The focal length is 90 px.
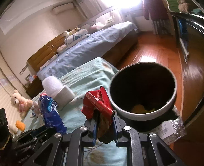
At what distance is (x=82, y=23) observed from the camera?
203.5 centimetres

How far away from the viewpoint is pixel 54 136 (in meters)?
0.059

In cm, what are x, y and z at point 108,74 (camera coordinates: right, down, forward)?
(2.4, -3.3, 34.3)

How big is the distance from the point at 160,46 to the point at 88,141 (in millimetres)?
1674

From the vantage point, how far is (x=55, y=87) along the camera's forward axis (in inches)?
9.22

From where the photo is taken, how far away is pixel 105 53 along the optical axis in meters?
0.949

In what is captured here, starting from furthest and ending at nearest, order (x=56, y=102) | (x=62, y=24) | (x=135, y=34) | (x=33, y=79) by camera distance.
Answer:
(x=62, y=24) → (x=33, y=79) → (x=135, y=34) → (x=56, y=102)

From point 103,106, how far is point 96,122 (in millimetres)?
20

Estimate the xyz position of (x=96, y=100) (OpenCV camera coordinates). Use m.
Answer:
(-0.006, 0.021, 0.101)

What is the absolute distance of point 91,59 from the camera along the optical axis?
804 mm

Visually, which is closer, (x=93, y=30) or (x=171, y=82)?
(x=171, y=82)

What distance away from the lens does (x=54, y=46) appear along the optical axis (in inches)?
86.66

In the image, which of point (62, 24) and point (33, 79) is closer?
point (33, 79)

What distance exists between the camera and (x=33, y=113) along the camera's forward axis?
0.309m

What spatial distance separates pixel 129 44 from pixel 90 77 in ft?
4.301

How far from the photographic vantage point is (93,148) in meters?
0.129

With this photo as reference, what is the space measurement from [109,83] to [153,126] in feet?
0.607
